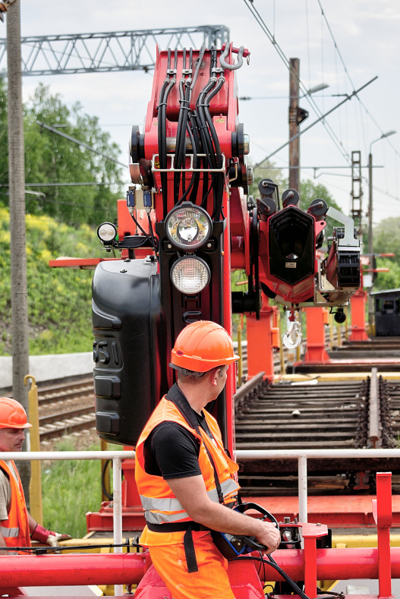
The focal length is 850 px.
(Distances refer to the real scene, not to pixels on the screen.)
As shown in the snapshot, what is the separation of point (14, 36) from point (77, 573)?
590 cm

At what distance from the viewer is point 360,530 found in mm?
6362

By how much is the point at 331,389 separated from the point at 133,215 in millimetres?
7812

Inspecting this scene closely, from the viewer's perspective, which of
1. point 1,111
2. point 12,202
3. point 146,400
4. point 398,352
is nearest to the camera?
point 146,400

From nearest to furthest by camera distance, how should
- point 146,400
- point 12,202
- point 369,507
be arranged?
1. point 146,400
2. point 369,507
3. point 12,202

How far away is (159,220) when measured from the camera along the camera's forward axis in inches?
169

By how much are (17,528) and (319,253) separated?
2.40 m

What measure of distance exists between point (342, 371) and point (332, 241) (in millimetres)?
11610

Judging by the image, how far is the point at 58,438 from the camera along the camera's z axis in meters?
15.6

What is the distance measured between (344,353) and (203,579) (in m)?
17.2

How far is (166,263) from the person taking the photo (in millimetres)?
4250

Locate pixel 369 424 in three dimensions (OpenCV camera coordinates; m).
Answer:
(1.74, 1.29, 8.73)

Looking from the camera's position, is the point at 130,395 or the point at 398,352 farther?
the point at 398,352

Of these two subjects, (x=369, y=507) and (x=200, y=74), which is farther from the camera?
(x=369, y=507)

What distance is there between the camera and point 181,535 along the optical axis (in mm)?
3643

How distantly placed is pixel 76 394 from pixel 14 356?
43.4 ft

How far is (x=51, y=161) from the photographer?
170 feet

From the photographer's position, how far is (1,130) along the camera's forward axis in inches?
1695

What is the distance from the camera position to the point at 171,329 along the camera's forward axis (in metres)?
4.33

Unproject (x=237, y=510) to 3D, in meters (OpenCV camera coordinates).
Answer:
(0.18, 1.01, 4.04)

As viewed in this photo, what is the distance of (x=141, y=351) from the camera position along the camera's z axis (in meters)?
4.44

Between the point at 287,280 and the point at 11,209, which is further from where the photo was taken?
the point at 11,209

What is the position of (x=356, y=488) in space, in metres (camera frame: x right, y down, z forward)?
(1.34, 1.61, 7.22)
